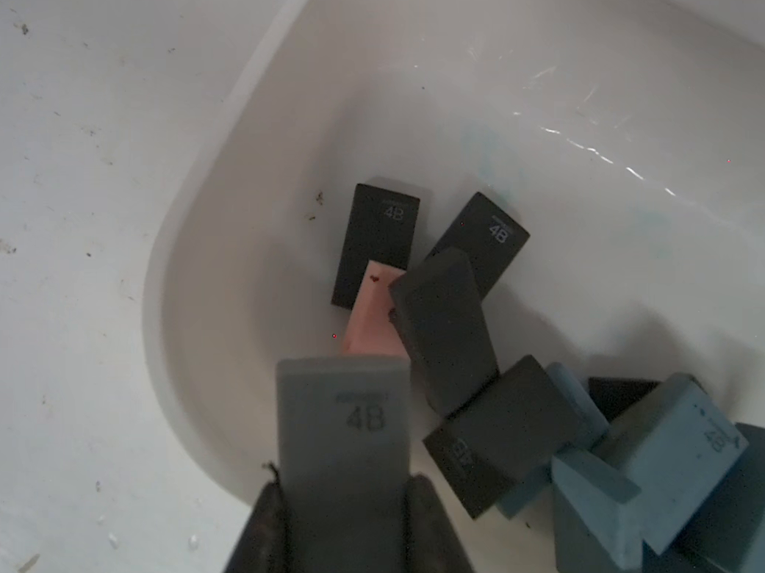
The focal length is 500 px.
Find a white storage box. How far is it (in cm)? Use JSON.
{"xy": [187, 247], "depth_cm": 13.2}
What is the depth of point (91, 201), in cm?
19.6
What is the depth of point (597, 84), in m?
0.17
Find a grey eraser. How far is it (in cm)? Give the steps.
Pixel: (343, 424)
Opposite edges: (285, 495), (404, 494)
Span in pixels = sqrt((404 - 285)**2 + (495 - 494)**2) = 119 px
Physical span ~ 2.2 cm
Distance from the camera = focal length * physical span / span in pixels = 500 * 2.2 / 119 = 9.2 cm
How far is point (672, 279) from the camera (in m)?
0.19
